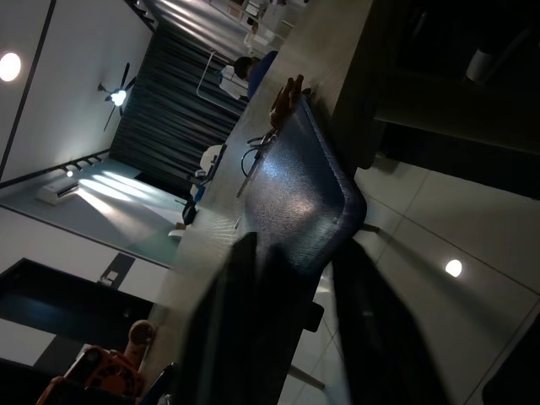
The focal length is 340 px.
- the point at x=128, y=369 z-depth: 427 mm.
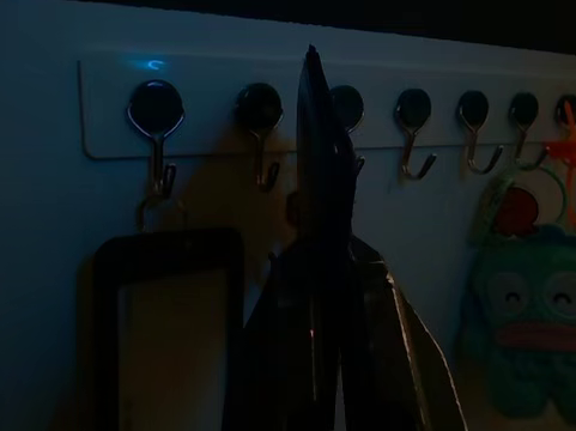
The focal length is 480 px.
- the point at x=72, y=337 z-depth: 172 mm.
